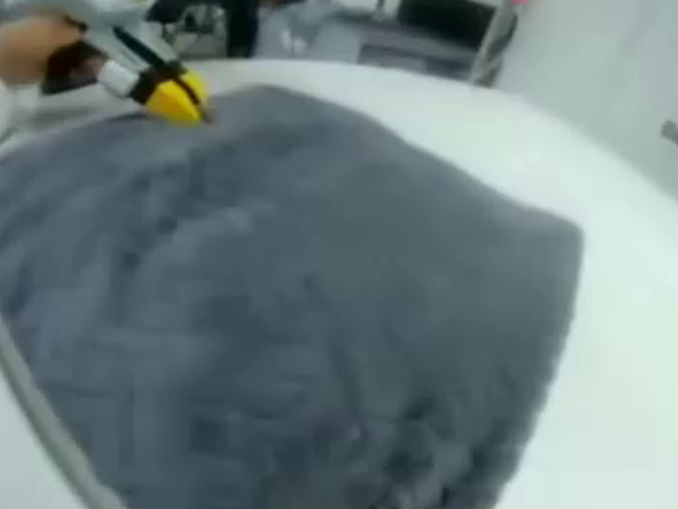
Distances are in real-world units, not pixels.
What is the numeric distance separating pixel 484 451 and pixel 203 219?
155 millimetres

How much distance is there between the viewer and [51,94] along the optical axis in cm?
37.9

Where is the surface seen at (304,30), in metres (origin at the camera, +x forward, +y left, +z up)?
(2.173, 0.215, 1.333)

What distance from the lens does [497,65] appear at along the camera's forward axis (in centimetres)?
243.3

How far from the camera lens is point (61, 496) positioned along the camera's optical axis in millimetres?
90

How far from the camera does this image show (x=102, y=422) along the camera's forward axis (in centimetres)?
10.7

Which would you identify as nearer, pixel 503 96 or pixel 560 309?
pixel 560 309

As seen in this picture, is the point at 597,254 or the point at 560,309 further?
the point at 597,254

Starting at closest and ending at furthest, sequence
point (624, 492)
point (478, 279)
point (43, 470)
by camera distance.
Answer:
point (43, 470) → point (624, 492) → point (478, 279)

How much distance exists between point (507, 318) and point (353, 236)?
84 millimetres

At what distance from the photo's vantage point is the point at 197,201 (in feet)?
0.650

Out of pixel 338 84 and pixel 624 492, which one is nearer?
pixel 624 492

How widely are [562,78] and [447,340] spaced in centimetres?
276.5

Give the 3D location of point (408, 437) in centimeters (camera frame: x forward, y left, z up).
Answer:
(12.1, -2.2, -5.8)

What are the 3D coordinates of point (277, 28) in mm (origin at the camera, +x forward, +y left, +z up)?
(2308, 397, 1443)

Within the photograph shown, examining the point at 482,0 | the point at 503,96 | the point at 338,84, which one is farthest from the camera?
the point at 482,0

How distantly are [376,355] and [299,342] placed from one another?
2.9 cm

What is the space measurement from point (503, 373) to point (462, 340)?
22mm

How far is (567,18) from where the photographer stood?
2031 mm

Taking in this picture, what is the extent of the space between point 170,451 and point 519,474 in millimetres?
124

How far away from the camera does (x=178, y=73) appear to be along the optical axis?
0.318 m

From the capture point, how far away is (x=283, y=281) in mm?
167

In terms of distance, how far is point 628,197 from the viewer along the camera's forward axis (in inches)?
20.82
